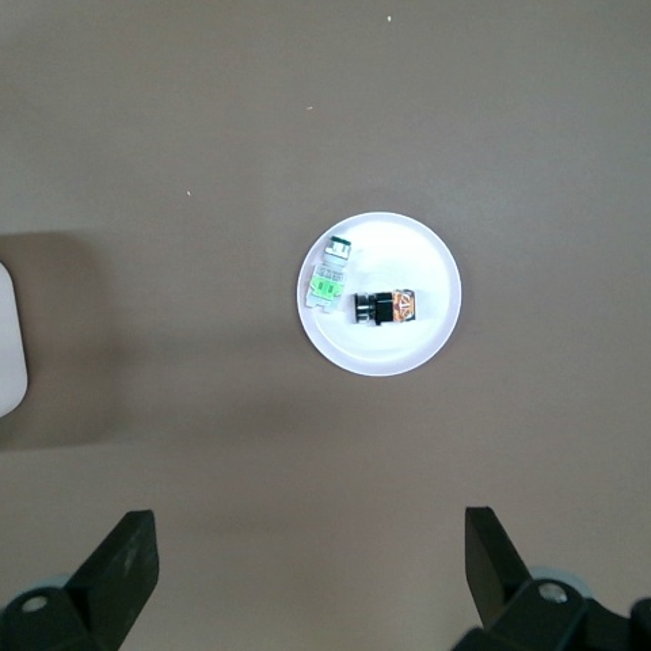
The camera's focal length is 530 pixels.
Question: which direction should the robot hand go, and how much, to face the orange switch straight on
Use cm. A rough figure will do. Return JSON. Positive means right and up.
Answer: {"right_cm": 6, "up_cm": 3}

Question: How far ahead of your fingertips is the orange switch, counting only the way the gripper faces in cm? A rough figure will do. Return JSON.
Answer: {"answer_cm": 43}

